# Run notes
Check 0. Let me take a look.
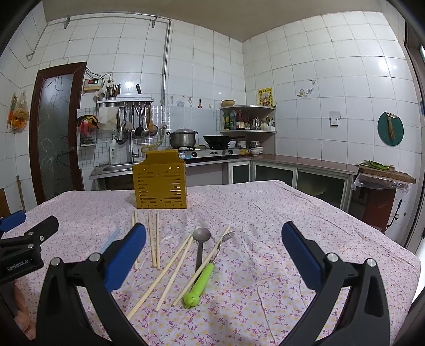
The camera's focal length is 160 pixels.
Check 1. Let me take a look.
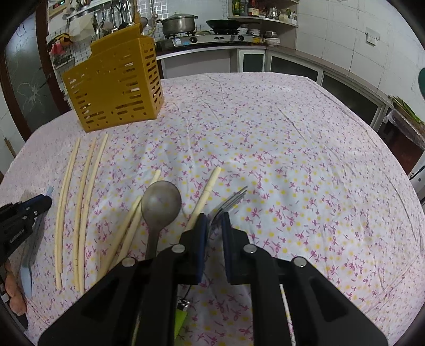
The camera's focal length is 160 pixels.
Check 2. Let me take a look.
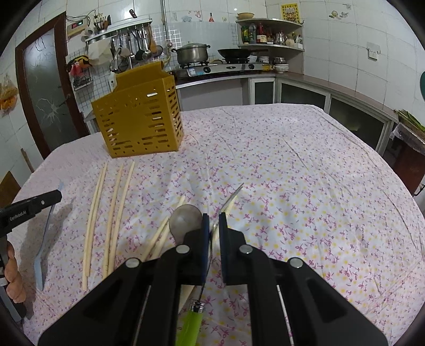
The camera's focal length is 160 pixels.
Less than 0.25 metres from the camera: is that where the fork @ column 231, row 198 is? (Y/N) Y
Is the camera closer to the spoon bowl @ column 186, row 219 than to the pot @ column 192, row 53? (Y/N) Y
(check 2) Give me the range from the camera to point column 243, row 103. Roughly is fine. 1.3 metres
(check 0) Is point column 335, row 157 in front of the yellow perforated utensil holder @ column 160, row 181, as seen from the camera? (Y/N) N
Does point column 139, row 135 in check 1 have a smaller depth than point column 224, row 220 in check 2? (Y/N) N
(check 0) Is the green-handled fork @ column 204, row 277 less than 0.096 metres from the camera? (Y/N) N
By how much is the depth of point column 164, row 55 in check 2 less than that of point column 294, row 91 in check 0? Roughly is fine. 0.5 metres
